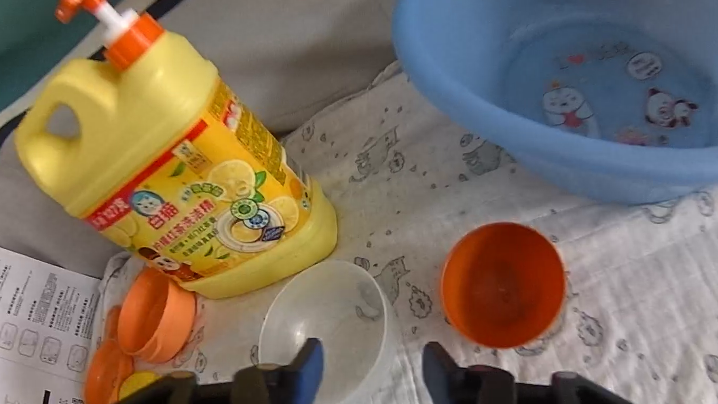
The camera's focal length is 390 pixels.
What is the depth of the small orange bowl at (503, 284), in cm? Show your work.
True span ≈ 6.5 cm
Opposite edges: (498, 348), (507, 222)
Span in pixels = √((507 − 498)² + (348 − 222)²) = 126 px
Distance from the camera = focal length × true span / span in pixels = 390 × 6.5 / 126 = 20.1 cm
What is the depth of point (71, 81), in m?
0.16
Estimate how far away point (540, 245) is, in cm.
18.8
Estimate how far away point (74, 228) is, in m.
0.45
